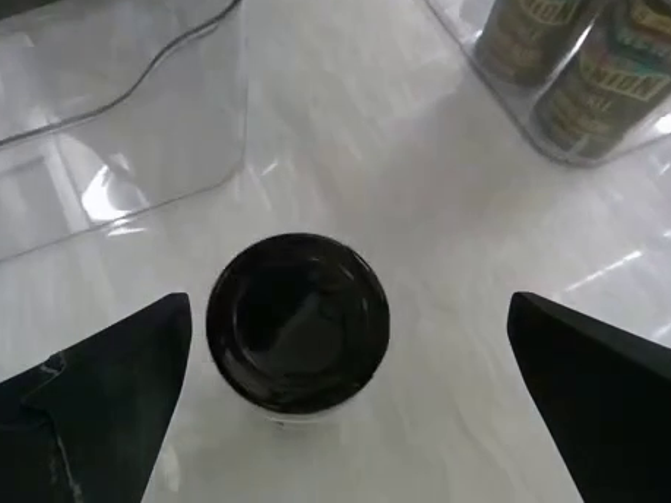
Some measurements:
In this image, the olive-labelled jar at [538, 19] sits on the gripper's right.
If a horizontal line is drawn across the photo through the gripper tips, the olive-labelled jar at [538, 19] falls above it.
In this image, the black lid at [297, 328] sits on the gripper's left.
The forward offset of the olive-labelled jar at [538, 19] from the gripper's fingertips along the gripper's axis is 6.1 inches.
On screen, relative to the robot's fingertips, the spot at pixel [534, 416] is lower.
